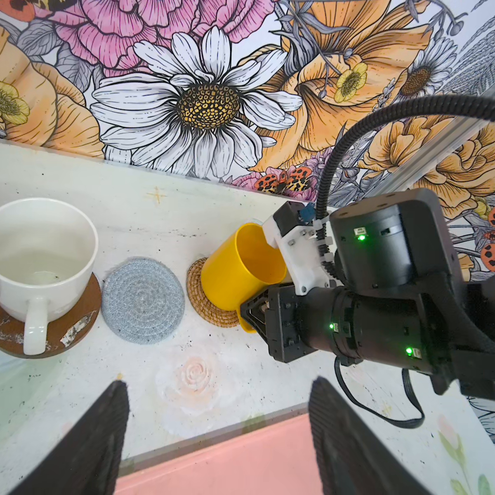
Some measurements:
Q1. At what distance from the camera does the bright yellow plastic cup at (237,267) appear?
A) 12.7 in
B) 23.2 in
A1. A

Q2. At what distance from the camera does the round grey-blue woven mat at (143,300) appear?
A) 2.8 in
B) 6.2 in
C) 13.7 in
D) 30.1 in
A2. C

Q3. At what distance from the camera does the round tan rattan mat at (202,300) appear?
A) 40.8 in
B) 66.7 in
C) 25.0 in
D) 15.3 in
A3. D

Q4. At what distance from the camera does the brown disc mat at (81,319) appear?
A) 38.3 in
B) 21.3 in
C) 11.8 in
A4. C

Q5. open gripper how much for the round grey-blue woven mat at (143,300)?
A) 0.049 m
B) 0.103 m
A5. B

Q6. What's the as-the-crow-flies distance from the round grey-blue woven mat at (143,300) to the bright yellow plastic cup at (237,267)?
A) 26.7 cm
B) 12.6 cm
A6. B

